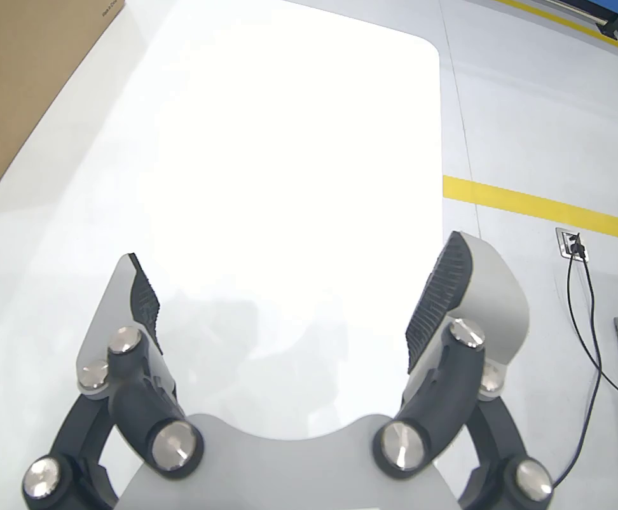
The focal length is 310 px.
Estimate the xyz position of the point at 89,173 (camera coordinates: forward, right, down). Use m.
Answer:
(0.256, -0.192, -0.068)

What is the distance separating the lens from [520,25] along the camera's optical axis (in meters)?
1.556

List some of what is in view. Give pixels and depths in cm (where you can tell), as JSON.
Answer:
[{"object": "black cable", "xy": [589, 332]}, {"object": "floor socket", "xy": [568, 241], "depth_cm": 103.8}]

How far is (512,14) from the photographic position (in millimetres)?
1581

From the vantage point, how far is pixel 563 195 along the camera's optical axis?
44.51 inches

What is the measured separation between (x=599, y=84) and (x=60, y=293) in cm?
233.9

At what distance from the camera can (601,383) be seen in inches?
34.10

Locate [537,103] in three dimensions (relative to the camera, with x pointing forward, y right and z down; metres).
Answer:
(1.321, 1.059, -0.684)

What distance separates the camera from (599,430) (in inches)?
32.03

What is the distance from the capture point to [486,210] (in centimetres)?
101.6

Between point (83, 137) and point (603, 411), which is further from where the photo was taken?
point (603, 411)

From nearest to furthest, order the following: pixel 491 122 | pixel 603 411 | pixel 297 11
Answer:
1. pixel 297 11
2. pixel 603 411
3. pixel 491 122

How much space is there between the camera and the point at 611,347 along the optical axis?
91.7 cm

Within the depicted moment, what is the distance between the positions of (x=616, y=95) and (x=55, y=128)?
2349 mm

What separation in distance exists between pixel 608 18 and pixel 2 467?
3.187 metres

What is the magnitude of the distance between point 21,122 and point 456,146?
4.058ft

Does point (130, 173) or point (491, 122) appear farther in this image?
point (491, 122)

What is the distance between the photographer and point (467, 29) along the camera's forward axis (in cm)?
145.1
